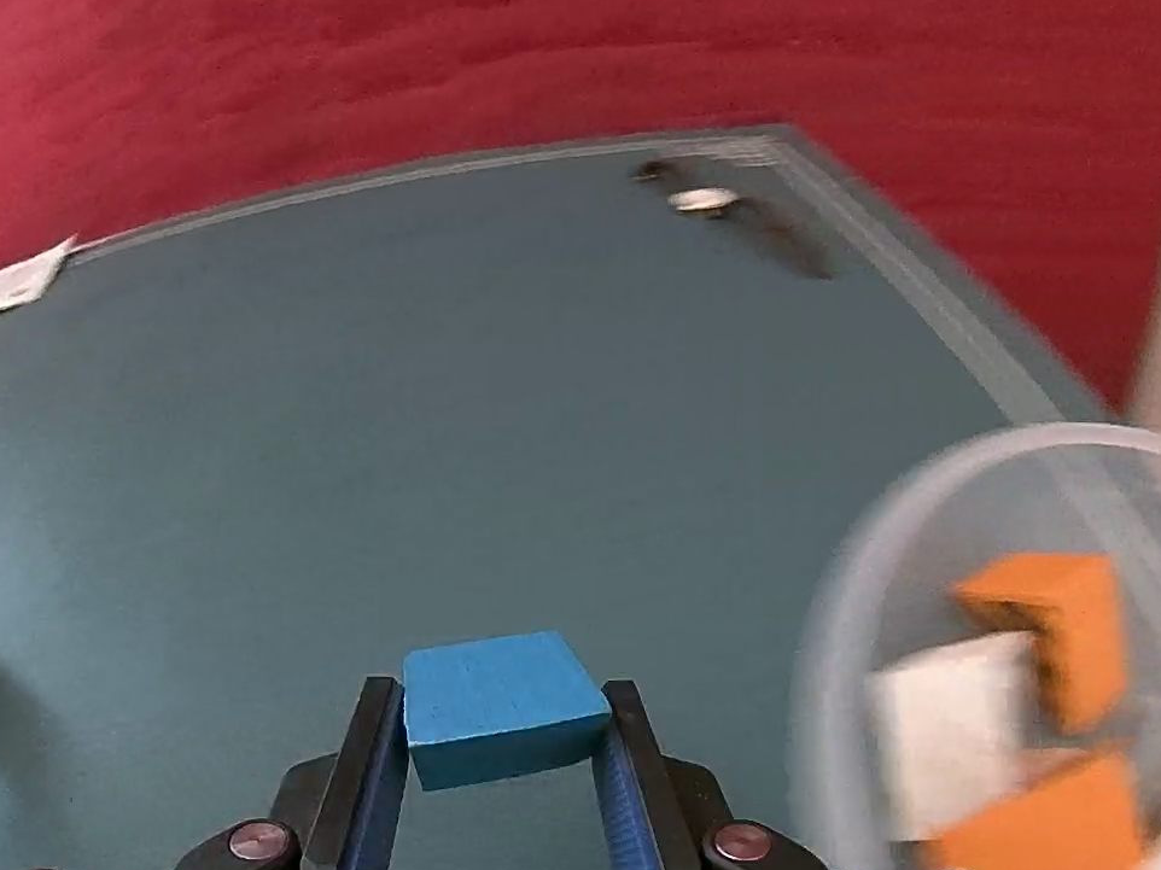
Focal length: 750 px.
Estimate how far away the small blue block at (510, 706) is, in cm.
11.1
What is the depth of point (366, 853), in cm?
8.0
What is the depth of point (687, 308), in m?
0.33
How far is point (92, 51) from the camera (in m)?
0.48
